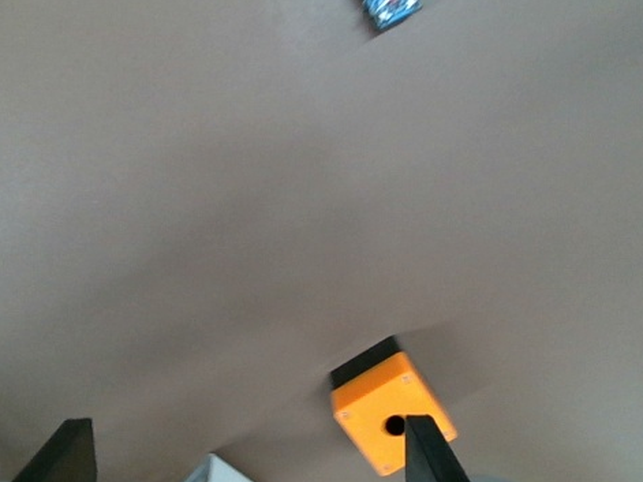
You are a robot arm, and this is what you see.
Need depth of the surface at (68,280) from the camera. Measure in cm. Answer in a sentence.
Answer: It's roughly 44.8 centimetres from the lens.
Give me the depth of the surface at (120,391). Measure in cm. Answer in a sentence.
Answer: I'd estimate 48.5 centimetres.
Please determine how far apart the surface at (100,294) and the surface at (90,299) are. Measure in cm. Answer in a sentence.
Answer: I get 1.1 centimetres.
